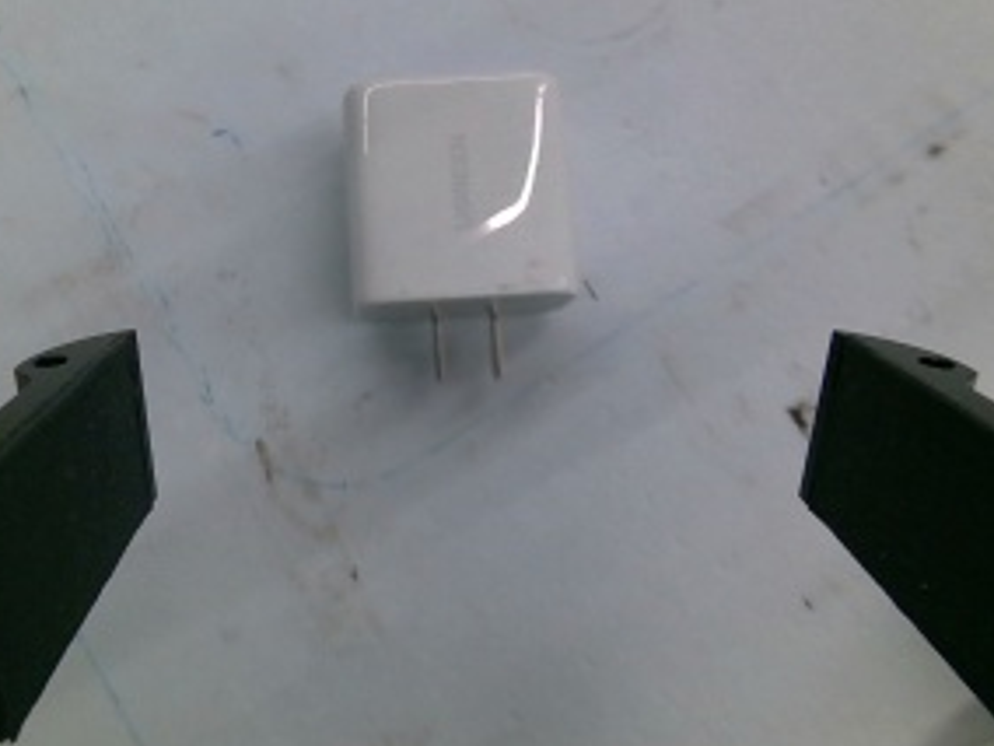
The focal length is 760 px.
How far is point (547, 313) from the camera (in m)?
0.18
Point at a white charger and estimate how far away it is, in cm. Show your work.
Location: (460, 194)
Edge pixels: (349, 234), (573, 221)
Span in the image = sqrt((573 - 349)^2 + (234 - 221)^2) = 224 px
True span ≈ 4.5 cm
Depth = focal length * true span / span in the image = 760 * 4.5 / 224 = 15.3 cm
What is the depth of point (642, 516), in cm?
17.4
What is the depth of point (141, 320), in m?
0.18
